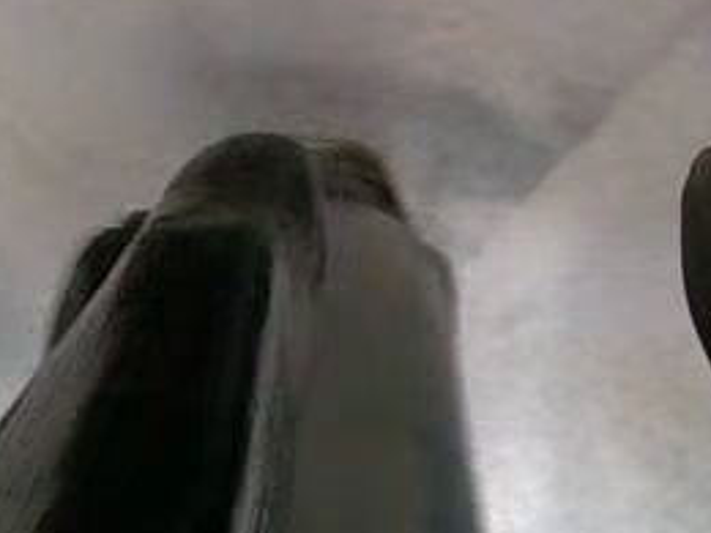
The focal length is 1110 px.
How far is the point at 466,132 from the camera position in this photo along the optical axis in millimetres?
592

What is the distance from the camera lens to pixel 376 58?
59.0 centimetres

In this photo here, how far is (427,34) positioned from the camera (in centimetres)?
58.8

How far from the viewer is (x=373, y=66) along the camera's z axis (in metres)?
0.590

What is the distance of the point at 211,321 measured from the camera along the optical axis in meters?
0.068

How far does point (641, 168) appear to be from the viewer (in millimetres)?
589

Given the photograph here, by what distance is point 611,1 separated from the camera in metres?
0.583

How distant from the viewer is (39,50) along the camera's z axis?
59.3cm

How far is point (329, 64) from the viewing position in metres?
0.590
